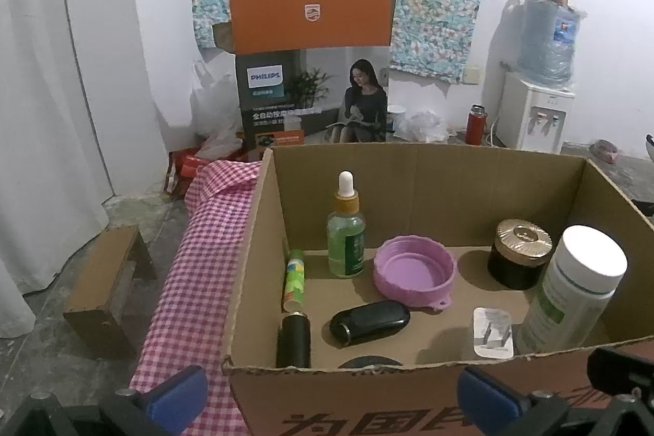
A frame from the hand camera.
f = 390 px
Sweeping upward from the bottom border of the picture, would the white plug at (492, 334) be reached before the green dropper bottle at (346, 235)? yes
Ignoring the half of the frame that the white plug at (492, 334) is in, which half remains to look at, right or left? left
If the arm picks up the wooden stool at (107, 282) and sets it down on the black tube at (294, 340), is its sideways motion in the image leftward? no
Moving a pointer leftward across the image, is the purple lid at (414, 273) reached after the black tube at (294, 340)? no
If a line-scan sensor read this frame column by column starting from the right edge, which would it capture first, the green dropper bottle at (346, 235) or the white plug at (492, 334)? the white plug
